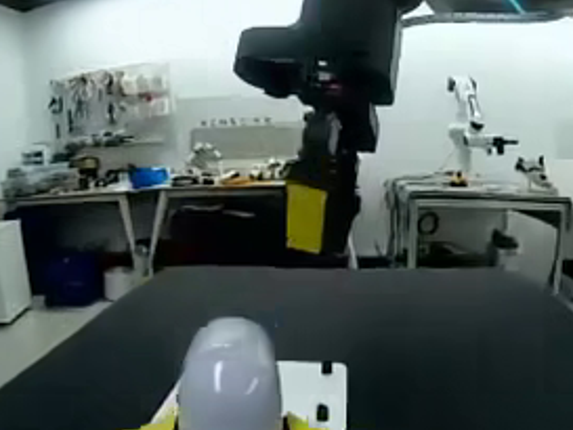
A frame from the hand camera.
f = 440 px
**how far away is the case at pixel x=229, y=422 from the camera in this shot
Report lengths in meters. A rough figure will do.**
0.1 m

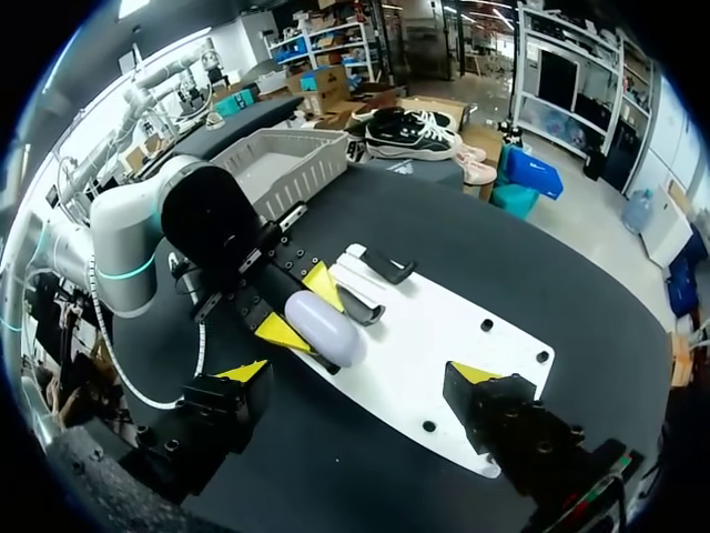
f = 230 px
**how far away is the case at pixel x=323, y=329 from the camera in this shot
[A] 0.2 m
[B] 0.1 m**
B

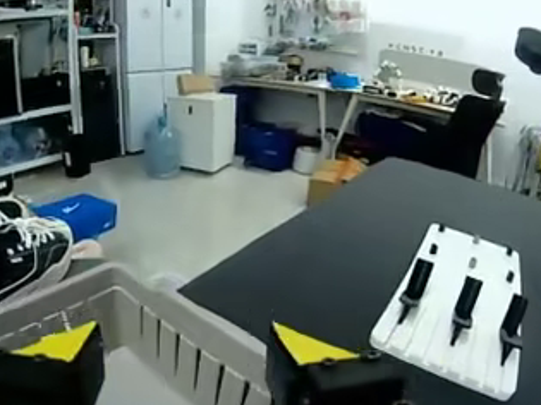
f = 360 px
**how far away is the spot at pixel x=447, y=227 from the camera in this shot
[A] 0.3 m
[B] 0.2 m
[C] 0.5 m
[D] 0.1 m**
C

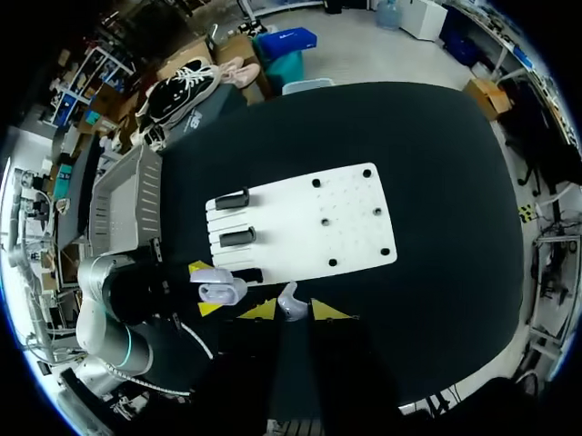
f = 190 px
**how far away is the spot at pixel x=186, y=218 from the camera in this shot
[A] 0.3 m
[B] 0.2 m
[C] 0.5 m**
A

